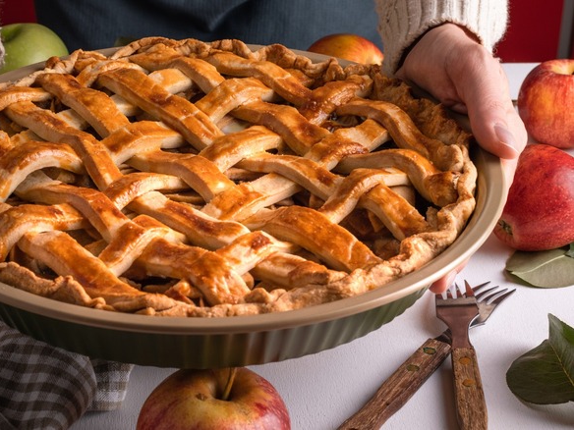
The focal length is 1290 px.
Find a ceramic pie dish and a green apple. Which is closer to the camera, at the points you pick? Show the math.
Ceramic pie dish: at (183, 329), depth ≈ 59.7 cm
Green apple: at (28, 45), depth ≈ 97.0 cm
Comparison: 59.7 < 97.0
Answer: ceramic pie dish
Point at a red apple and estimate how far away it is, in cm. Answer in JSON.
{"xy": [348, 48], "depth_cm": 97.3}
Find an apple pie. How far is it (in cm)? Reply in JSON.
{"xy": [196, 179], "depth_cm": 70.0}
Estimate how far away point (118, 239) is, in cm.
65.4
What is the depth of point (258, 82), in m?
0.79
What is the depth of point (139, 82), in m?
0.78
